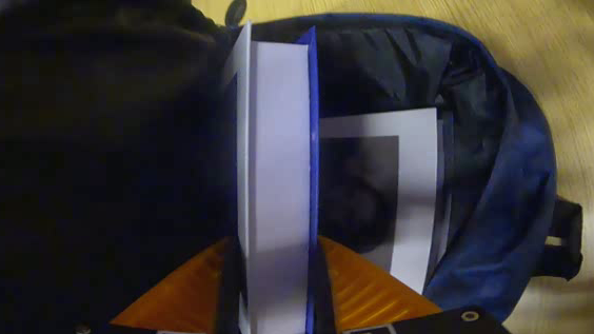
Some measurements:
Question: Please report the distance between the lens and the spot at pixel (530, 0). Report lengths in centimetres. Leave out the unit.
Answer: 18.2

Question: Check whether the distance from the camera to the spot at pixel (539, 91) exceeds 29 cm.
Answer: No.

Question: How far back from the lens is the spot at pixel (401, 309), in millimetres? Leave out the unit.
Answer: 96

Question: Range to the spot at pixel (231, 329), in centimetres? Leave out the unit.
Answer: 9.0

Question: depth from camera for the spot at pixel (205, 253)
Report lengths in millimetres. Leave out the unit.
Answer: 138

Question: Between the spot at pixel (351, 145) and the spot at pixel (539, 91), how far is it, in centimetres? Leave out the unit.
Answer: 15.2

